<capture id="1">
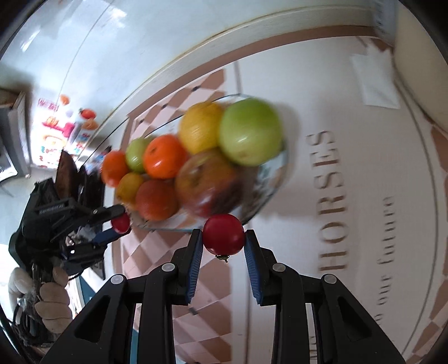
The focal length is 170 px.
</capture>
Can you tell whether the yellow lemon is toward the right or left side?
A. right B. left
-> B
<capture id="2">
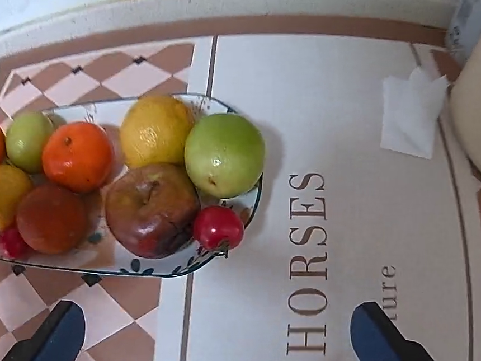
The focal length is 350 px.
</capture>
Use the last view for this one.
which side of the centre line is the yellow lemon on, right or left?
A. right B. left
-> B
